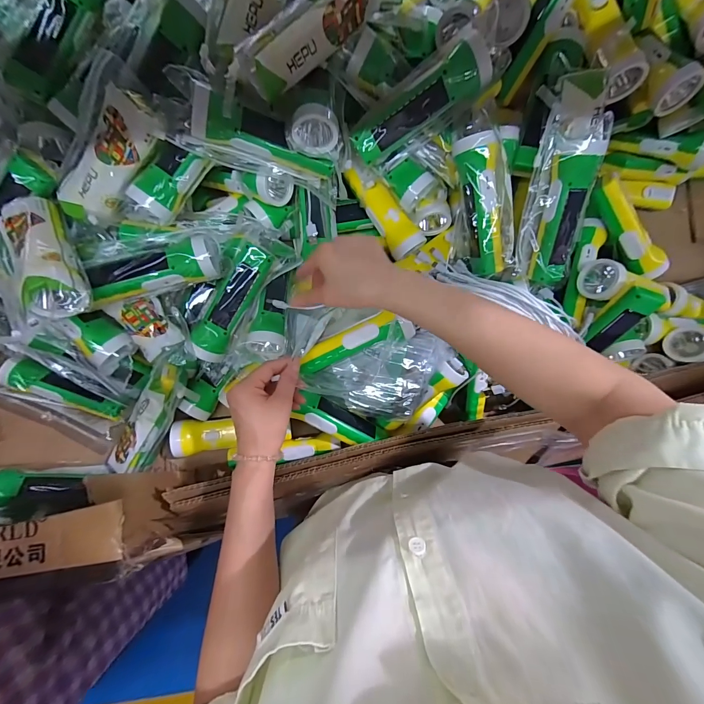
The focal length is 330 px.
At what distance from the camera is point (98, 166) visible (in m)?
0.398

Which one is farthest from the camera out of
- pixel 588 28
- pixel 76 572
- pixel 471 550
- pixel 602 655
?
pixel 76 572

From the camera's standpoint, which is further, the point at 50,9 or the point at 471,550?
the point at 50,9

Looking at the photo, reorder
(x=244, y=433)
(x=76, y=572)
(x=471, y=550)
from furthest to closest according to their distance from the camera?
(x=76, y=572), (x=244, y=433), (x=471, y=550)

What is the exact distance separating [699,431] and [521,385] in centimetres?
11.5

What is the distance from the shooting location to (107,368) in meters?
0.442

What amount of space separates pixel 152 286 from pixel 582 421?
470 mm

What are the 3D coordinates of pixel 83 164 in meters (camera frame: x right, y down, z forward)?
(-0.314, -0.219, 0.398)

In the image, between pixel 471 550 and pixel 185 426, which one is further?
pixel 185 426

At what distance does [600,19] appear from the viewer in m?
0.416

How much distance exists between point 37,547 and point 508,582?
1.418 feet

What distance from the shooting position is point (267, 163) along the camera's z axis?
0.421 metres

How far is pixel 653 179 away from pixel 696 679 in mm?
708

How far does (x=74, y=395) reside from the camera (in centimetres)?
48.3

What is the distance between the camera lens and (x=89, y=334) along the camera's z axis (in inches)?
16.38

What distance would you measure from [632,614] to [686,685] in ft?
0.081

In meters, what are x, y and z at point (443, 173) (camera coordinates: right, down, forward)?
(0.122, -0.237, 0.446)

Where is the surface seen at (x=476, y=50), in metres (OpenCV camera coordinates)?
(0.133, -0.320, 0.356)

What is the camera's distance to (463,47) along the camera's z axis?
1.174 ft

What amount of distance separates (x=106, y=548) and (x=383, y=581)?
290 millimetres

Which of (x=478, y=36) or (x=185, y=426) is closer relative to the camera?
(x=478, y=36)

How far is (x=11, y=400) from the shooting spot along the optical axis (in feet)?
1.536

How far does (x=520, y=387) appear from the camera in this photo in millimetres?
296
